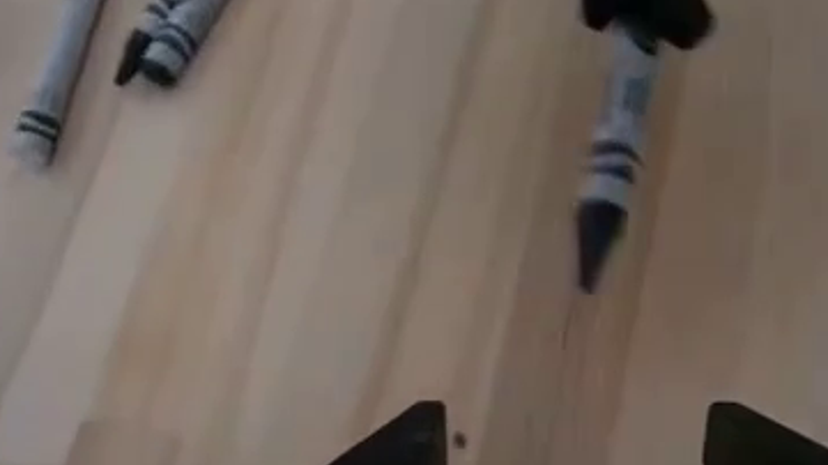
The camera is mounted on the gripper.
1. How far is the grey crayon @ <40, 120> laterally from where the fingertips are? Use inches.
left by 5.3 inches
2. Up or down, and how much, to bring the fingers in line with the grey crayon @ <40, 120> in the wrist camera picture? Use inches.
up by 1.4 inches
